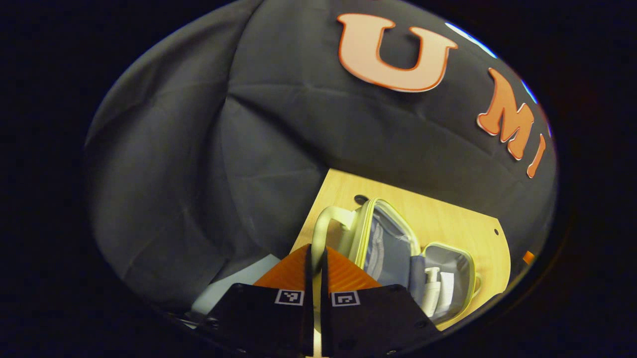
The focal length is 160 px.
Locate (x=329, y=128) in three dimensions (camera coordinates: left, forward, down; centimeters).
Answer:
(-3.7, 50.1, -20.5)

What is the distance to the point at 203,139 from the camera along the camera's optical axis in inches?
16.86

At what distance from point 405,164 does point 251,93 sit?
2.065ft

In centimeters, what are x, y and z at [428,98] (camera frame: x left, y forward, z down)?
(-31.8, 31.4, -27.6)

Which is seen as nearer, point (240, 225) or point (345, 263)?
point (345, 263)

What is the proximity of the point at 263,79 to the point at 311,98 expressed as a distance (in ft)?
0.62

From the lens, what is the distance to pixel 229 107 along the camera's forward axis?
1.509 feet

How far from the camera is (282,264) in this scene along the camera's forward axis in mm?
100

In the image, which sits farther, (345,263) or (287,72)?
(287,72)

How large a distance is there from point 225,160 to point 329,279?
2.048 ft

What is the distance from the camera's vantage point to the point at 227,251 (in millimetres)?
725

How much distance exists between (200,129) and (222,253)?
74.1cm

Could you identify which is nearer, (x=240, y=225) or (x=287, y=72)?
(x=287, y=72)

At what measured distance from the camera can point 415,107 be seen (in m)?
0.35

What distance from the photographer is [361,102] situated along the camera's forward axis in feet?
1.32

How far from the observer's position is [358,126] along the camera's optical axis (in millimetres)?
467

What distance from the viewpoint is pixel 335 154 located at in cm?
57.9
